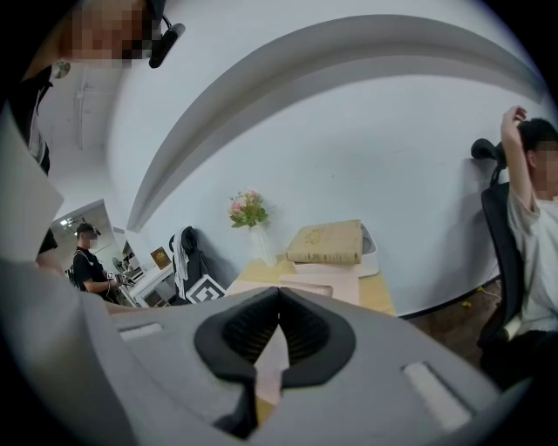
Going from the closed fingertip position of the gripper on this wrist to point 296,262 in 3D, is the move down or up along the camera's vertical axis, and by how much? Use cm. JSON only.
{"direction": "down", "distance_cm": 7.9}

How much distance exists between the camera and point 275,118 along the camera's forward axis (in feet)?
1.423

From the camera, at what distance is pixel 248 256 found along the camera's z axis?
0.756 m

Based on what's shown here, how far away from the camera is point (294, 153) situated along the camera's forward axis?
18.41 inches

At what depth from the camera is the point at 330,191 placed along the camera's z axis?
0.476 meters

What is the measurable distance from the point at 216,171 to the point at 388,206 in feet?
2.586

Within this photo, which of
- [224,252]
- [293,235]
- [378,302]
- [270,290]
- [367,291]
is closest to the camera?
[270,290]

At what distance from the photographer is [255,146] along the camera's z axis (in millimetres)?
504

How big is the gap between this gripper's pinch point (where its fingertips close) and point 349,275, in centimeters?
29.8

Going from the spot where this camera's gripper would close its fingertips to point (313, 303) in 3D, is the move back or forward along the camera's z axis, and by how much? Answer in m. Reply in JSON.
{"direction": "back", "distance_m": 0.029}

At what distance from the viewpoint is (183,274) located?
72.4 centimetres

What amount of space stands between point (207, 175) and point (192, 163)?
14.8cm

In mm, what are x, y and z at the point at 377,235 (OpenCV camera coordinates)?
(404, 55, 468)

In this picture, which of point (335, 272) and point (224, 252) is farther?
point (224, 252)

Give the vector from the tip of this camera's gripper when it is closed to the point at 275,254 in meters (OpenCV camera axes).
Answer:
(-0.015, 0.102, 0.507)

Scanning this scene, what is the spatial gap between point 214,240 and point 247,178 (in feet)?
1.626

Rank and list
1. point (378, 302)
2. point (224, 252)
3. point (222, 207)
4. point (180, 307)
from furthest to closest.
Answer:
point (224, 252) → point (222, 207) → point (378, 302) → point (180, 307)

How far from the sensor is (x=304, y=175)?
48.6 centimetres

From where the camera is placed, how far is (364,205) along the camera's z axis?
0.449 meters

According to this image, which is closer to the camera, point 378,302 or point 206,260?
point 378,302

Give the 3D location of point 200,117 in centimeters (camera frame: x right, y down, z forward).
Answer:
(-36.0, -47.5, 44.6)

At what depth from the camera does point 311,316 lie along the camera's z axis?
0.220ft

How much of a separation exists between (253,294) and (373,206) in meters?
0.524

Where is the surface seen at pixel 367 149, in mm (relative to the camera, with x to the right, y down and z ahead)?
(306, -254, 375)

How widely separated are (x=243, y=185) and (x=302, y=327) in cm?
60.1

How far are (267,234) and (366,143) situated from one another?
22.43 inches

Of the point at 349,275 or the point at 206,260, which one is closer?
the point at 349,275
